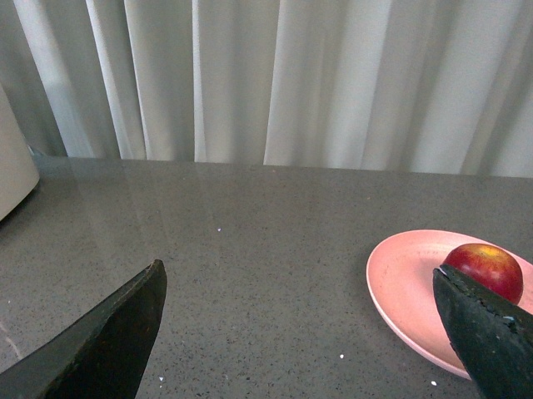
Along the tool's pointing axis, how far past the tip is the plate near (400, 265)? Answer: It's 27.0 cm.
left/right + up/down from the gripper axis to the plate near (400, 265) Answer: You'd move 17.5 cm to the right and 22.8 cm down.
